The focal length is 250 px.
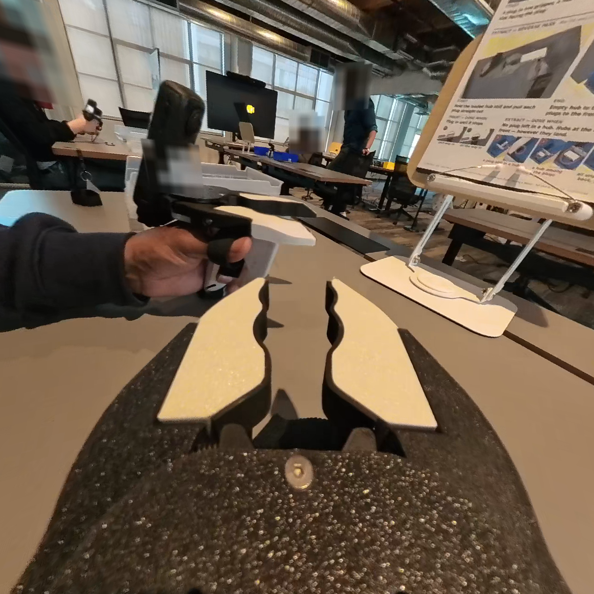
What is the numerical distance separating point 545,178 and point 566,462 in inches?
13.27

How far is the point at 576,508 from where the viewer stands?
16.8 centimetres

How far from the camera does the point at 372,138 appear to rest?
324.0cm

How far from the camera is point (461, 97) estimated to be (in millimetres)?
409

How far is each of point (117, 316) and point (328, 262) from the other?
0.329m

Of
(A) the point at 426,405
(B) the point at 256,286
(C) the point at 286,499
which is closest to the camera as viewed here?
(C) the point at 286,499

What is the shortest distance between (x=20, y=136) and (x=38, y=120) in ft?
0.426

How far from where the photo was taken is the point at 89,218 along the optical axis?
47.5cm

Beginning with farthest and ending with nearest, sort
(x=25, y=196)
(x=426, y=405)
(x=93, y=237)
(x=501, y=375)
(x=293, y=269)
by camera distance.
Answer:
(x=25, y=196) > (x=293, y=269) > (x=501, y=375) > (x=93, y=237) > (x=426, y=405)

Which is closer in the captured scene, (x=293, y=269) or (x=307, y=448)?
(x=307, y=448)

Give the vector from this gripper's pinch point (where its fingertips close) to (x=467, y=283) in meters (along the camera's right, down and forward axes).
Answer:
(0.317, -0.017, 0.319)

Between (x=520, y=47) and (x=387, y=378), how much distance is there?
553mm

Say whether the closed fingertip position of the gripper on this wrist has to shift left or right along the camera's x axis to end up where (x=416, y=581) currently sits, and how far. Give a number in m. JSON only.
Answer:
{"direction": "right", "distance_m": 0.018}

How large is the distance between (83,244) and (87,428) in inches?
6.13

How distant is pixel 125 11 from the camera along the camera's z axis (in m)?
4.669

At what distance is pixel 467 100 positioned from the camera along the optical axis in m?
0.403

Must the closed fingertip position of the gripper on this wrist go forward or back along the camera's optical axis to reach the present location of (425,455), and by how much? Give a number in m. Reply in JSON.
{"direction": "back", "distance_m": 0.087}

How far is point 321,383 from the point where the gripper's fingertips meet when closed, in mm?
120

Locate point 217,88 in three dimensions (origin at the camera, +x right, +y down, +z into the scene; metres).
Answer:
(-1.577, -4.114, 4.913)

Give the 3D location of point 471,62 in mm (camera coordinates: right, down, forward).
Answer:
(279, -375, 399)

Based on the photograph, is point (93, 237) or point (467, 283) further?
point (467, 283)

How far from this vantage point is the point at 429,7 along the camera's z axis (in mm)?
4144

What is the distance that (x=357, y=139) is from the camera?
322.3cm

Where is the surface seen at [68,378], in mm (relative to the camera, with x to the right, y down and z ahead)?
(-177, 64, 194)

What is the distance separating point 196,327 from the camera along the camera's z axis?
92 mm

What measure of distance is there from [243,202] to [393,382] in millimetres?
252
